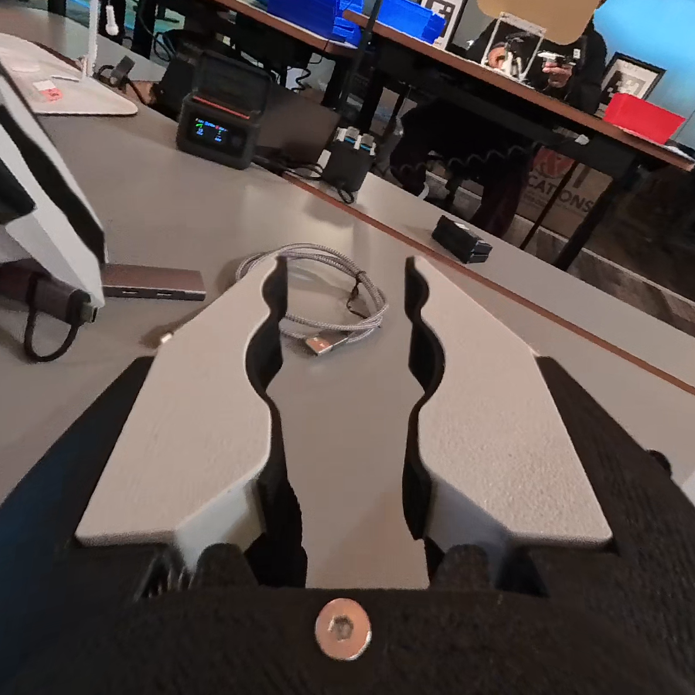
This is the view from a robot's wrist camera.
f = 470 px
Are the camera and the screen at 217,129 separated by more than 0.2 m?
yes
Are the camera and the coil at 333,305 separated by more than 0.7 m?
no
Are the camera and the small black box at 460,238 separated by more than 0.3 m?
yes
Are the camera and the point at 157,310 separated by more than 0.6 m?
no
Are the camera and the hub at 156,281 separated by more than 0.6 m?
no
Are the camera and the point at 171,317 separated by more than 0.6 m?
no
